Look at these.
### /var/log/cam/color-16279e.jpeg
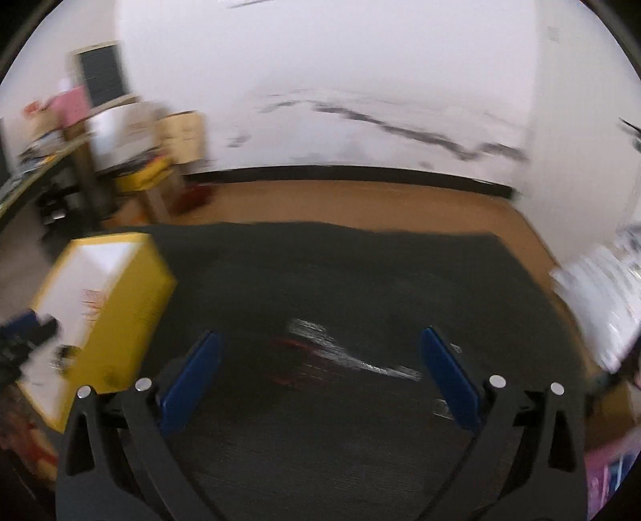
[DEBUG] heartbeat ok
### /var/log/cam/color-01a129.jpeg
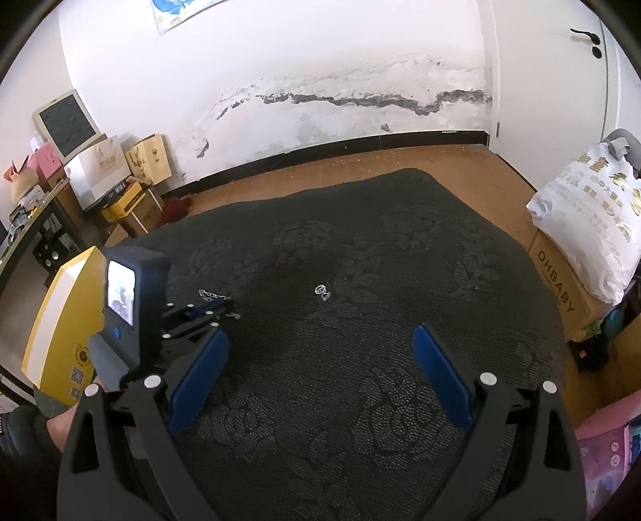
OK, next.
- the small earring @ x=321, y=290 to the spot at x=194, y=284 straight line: 210 millimeters
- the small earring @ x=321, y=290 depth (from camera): 292 millimeters
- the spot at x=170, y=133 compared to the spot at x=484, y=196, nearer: The spot at x=484, y=196
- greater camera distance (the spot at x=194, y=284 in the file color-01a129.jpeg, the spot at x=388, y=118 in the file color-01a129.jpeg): The spot at x=388, y=118 in the file color-01a129.jpeg
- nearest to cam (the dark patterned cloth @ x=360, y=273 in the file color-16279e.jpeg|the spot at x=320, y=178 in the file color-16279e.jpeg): The dark patterned cloth @ x=360, y=273 in the file color-16279e.jpeg
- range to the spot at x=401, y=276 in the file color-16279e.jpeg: 367 millimeters
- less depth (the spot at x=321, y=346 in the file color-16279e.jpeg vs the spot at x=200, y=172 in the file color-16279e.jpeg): The spot at x=321, y=346 in the file color-16279e.jpeg
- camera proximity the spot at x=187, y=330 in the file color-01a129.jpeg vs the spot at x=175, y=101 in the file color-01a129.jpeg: The spot at x=187, y=330 in the file color-01a129.jpeg
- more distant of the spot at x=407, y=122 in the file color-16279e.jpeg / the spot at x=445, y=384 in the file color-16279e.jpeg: The spot at x=407, y=122 in the file color-16279e.jpeg
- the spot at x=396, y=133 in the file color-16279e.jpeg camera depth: 1308 millimeters
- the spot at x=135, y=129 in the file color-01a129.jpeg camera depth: 1207 millimeters
